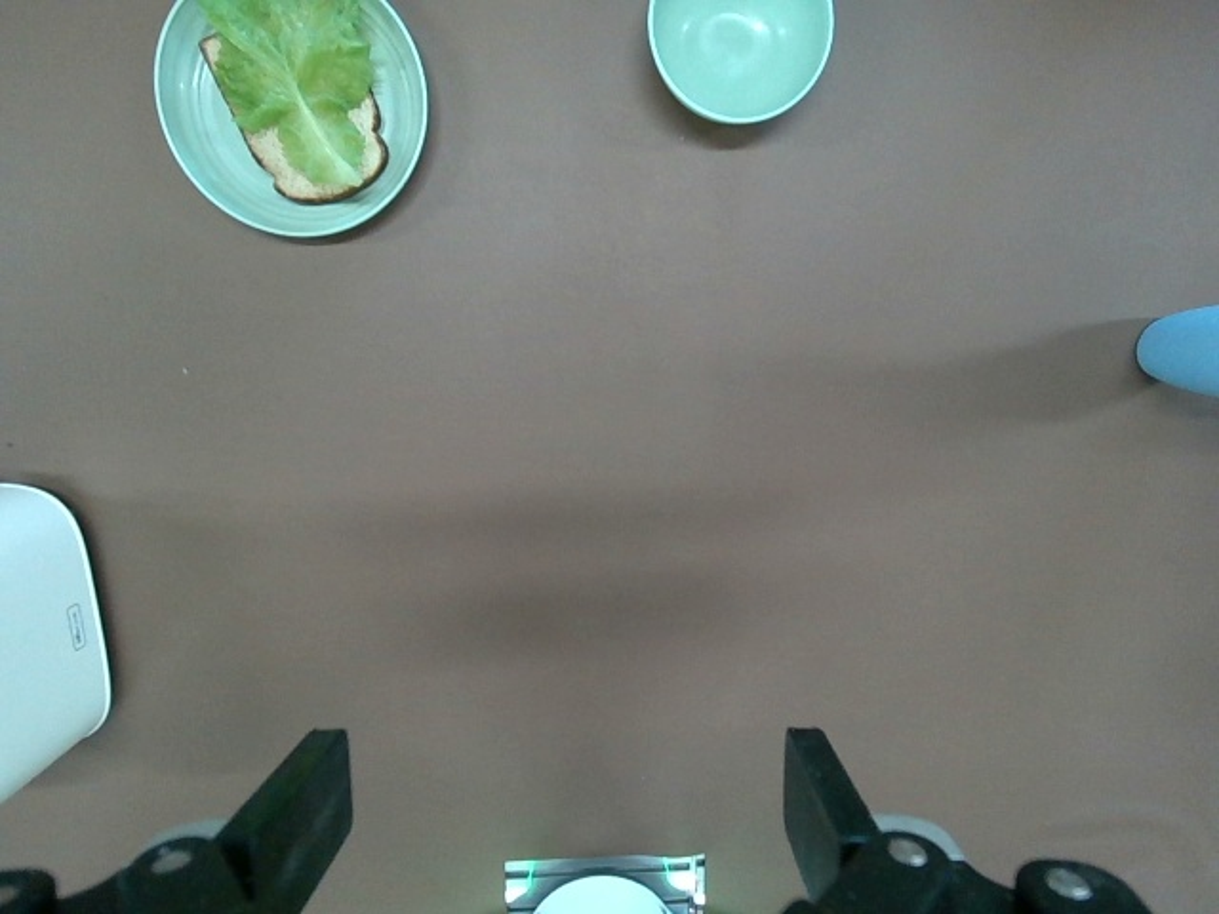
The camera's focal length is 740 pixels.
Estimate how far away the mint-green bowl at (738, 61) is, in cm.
54.3
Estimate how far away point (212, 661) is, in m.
0.655
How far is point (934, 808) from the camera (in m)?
0.721
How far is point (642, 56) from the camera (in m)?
0.574
